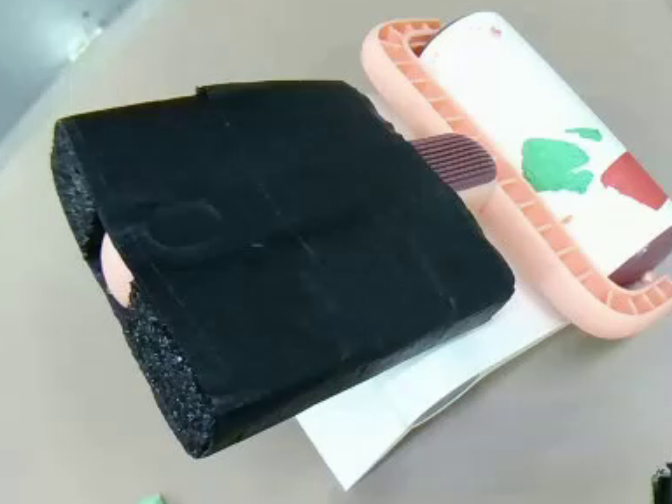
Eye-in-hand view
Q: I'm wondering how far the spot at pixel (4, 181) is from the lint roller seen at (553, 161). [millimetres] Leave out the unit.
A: 309
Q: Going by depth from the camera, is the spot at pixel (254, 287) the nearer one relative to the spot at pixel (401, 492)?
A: yes
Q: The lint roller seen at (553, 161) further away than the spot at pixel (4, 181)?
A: no
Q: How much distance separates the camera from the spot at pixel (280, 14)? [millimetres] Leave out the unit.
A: 304
